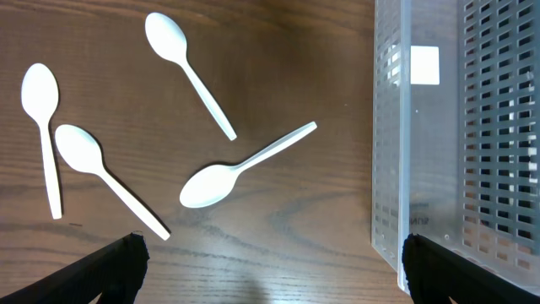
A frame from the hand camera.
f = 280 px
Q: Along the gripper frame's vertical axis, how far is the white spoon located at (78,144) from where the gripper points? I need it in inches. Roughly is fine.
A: You'd move 2 in down.
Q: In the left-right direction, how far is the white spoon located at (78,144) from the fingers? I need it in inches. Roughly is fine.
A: 8 in to the left, more or less.
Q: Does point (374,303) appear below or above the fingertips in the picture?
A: In the picture, point (374,303) is below the fingertips.
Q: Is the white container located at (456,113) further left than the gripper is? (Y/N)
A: N
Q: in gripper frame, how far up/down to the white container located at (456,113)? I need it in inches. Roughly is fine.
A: It's 1 in down in the gripper's frame.
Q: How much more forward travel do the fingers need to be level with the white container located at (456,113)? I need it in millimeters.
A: Something like 239 mm.
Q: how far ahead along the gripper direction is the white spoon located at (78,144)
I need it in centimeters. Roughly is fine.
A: I'd say 20 cm.
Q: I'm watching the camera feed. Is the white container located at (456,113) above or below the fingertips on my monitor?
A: In the image, the white container located at (456,113) is above the fingertips.
